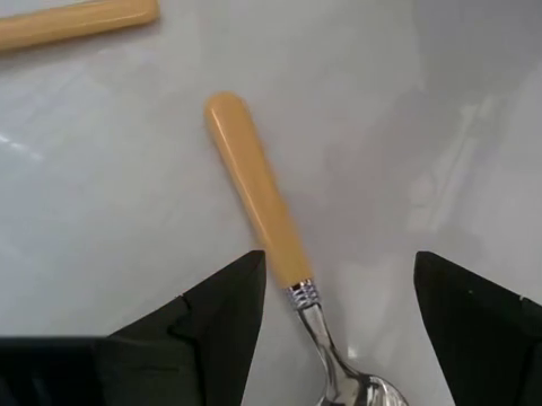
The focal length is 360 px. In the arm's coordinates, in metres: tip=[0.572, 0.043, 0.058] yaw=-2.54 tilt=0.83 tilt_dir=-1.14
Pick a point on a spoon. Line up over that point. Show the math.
Spoon: pixel (356, 388)
Spot straight below the gripper: (316, 291)
Error right in the picture: about 0.016 m
Error up in the picture: about -0.034 m
Picture right, in the arm's axes = (cos(yaw), sin(yaw)) = (cos(-2.54), sin(-2.54)) = (-0.824, -0.566)
Picture up, in the arm's axes = (-sin(yaw), cos(yaw)) = (0.566, -0.824)
Move = error right * picture right + error up * picture up = 0.016 * (-0.824, -0.566) + (-0.034) * (0.566, -0.824) = (-0.032, 0.019) m
Goal = tip + move = (0.572, 0.043) + (-0.032, 0.019) = (0.540, 0.062) m
Distance to move = sqrt((-0.032)^2 + 0.019^2) = 0.037 m
Lined up to begin with (within 0.02 m)? 0.037 >= 0.02, so no
